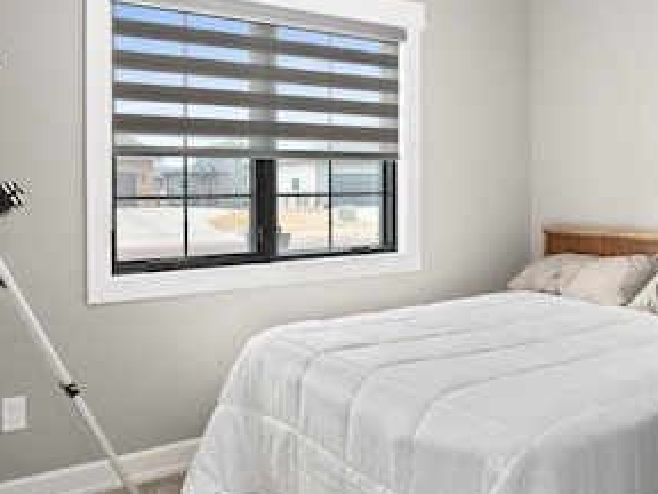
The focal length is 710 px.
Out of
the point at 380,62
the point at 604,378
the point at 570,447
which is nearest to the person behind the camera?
the point at 570,447

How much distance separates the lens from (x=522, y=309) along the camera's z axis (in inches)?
122

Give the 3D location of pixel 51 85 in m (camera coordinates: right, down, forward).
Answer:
(-1.04, -0.61, 2.71)

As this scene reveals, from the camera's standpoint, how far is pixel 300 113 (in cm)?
333

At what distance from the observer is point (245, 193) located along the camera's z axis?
10.9ft

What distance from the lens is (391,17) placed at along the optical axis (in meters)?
3.52

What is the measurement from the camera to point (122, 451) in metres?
2.93

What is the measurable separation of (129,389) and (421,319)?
1.21 metres

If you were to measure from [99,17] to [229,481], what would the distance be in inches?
71.9

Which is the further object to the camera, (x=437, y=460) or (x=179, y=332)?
(x=179, y=332)

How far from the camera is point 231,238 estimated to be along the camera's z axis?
10.9 ft

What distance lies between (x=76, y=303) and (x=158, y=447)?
691 millimetres

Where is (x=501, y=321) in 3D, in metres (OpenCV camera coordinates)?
(0.71, 0.30, 2.87)

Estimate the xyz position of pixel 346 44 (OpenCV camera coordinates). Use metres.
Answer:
(0.09, -1.02, 3.48)

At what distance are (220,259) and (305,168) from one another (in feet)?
2.15

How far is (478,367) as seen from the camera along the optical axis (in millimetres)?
2210

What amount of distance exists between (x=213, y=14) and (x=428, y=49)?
1.22 metres

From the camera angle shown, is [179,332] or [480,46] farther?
[480,46]

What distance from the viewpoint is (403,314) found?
3003 millimetres

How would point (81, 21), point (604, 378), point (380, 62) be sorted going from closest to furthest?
1. point (604, 378)
2. point (81, 21)
3. point (380, 62)

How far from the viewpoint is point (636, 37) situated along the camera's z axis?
3.51 metres

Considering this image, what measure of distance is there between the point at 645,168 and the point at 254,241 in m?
2.02

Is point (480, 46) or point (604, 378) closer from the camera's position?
point (604, 378)
